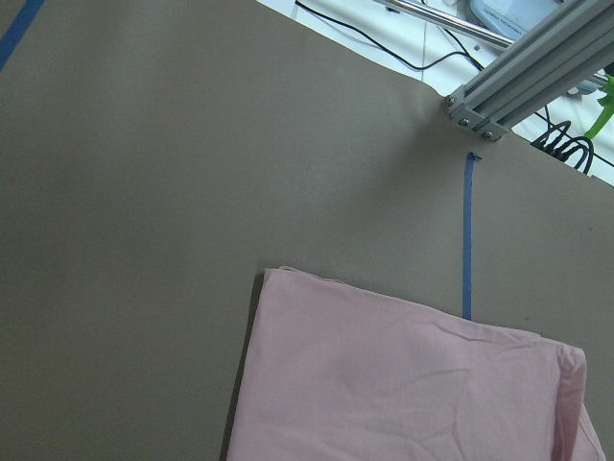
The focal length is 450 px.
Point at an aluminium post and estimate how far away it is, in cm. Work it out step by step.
Position in the image: (518, 67)
Endpoints: (518, 40), (559, 95)
Apparent size = sqrt((559 - 518)^2 + (95 - 40)^2) = 69 px
Physical size ≈ 6.5 cm
Distance = focal length * physical size / apparent size = 450 * 6.5 / 69 = 42.4 cm
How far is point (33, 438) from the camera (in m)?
0.235
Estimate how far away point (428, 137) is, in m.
0.446
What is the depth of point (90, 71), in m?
0.318
